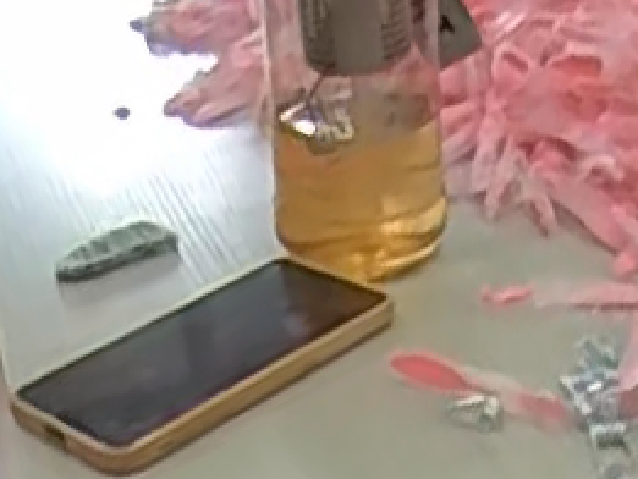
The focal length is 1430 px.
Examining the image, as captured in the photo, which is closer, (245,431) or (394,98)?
(245,431)

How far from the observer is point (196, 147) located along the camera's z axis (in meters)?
0.88

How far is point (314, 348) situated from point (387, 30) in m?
0.15

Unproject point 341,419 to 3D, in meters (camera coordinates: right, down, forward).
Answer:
(0.009, 0.070, 0.558)

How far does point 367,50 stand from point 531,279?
126 millimetres

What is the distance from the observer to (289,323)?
607 mm

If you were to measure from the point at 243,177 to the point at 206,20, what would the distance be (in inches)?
7.36

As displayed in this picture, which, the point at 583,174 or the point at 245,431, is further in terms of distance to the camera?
the point at 583,174

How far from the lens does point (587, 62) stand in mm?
741

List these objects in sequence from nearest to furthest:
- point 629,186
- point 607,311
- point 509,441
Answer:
point 509,441, point 607,311, point 629,186

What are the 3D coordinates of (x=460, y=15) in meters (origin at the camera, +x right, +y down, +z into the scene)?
(0.067, -0.106, 0.677)

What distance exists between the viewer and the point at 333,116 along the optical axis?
2.089 ft

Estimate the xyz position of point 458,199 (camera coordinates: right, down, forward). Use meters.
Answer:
(0.071, -0.021, 0.730)

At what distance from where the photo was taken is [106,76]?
108.5 cm

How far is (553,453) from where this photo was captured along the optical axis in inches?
20.62

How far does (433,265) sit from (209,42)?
0.41 metres

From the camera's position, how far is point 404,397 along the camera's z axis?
0.56m

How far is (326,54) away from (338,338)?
0.13m

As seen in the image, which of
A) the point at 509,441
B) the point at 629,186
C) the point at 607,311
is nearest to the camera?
the point at 509,441

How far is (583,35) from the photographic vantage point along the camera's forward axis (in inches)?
30.26

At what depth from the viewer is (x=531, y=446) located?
1.738ft

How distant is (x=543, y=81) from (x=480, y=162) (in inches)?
2.32

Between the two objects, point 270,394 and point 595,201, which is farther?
point 595,201
